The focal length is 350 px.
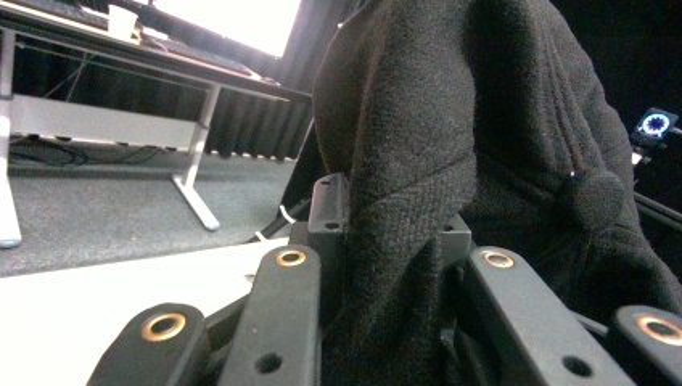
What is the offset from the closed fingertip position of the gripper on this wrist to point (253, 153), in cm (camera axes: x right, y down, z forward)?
(-63.1, -28.7, 240.2)

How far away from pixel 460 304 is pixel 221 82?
1.18 metres

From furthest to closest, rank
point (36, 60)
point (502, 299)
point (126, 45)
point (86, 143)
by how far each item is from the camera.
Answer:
point (86, 143)
point (36, 60)
point (126, 45)
point (502, 299)

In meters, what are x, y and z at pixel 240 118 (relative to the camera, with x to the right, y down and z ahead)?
(-0.645, -0.485, 2.270)

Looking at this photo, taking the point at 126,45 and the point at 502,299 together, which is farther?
the point at 126,45

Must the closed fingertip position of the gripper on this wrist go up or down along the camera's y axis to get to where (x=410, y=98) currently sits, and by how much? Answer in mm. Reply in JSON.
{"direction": "up", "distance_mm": 28}

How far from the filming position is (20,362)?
1.135ft

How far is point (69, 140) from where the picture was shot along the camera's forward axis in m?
1.78

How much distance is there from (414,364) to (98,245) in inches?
59.83

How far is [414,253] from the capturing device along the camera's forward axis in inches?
3.04

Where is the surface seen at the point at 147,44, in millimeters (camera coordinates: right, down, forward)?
(-632, -488, 1136)

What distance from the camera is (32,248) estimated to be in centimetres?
115.9

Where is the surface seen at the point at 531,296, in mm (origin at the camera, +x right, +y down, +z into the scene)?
(35, 19, 62)

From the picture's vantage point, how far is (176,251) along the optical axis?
1.42 metres

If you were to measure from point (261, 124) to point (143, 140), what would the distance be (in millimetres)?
912

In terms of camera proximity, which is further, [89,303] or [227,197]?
[227,197]

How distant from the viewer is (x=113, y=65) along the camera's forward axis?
5.150 ft

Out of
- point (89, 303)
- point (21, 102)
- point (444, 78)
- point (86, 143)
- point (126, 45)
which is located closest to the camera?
point (444, 78)

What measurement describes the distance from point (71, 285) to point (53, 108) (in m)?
1.23

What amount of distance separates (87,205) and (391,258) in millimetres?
1735

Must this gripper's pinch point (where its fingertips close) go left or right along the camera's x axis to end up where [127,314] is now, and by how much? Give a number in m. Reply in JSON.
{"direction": "left", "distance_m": 0.281}

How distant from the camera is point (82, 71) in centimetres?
152.7

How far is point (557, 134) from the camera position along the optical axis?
0.11m

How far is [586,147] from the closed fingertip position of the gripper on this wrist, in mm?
79

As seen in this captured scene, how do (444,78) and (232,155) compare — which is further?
(232,155)

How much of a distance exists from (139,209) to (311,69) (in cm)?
131.9

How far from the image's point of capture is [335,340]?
0.08 metres
